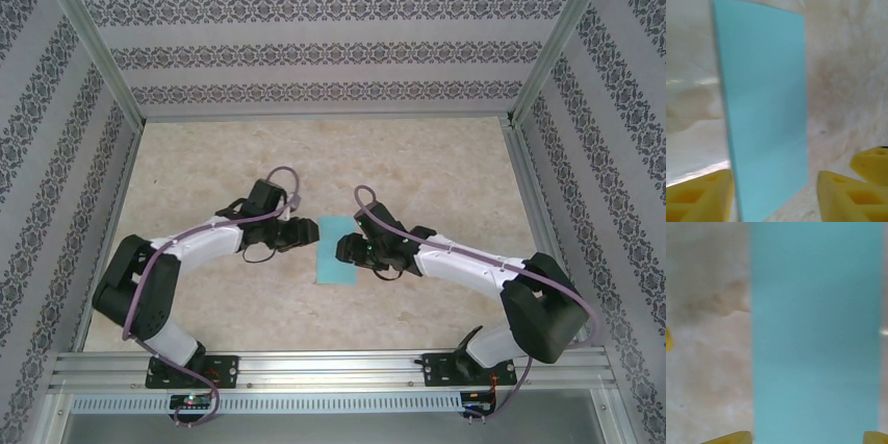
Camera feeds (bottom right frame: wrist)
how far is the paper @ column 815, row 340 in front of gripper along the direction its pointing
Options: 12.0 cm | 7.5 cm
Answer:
7.5 cm
